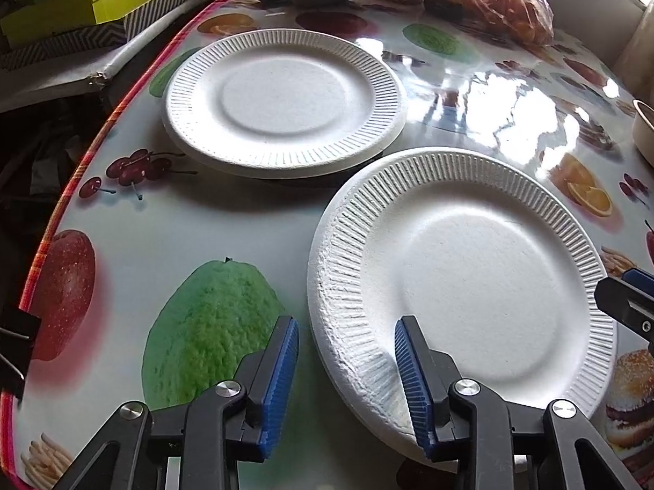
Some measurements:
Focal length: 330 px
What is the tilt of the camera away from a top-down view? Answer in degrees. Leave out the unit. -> 31
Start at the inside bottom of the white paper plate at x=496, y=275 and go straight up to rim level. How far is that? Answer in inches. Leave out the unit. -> 0.6
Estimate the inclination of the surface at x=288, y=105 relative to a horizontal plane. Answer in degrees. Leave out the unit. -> 4
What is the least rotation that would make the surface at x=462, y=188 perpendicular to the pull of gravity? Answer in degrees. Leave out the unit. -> 25
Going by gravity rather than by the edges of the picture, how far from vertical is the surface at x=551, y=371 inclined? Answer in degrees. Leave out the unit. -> 74
